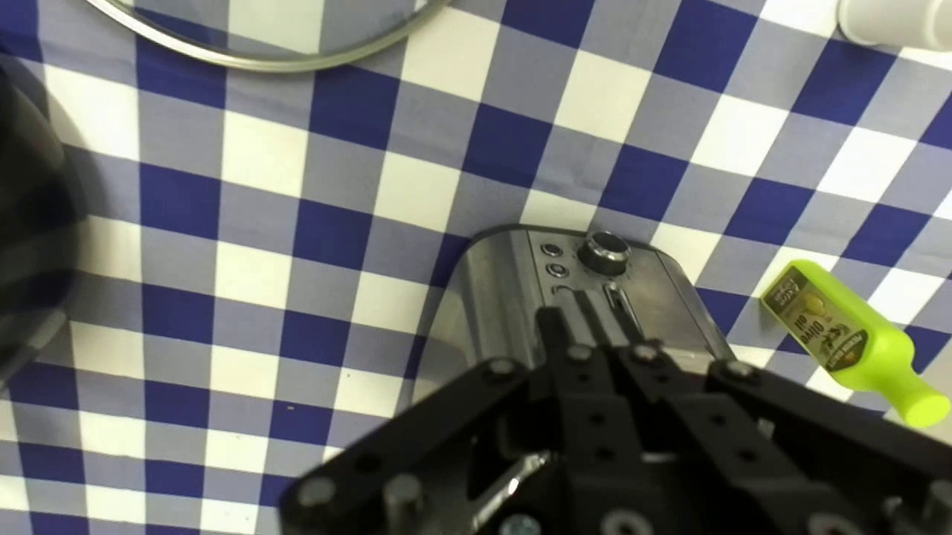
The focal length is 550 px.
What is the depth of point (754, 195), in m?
0.340
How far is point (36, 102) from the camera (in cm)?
28.6
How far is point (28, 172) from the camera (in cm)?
26.1
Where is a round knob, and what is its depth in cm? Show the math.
Pixel: (603, 253)
Edges: (584, 242), (626, 265)
Apparent size = √((626 − 584)² + (265 − 242)²) = 48 px
True size ≈ 2.5 cm
Depth = focal length × true size ÷ apparent size = 550 × 2.5 ÷ 48 = 28.6 cm
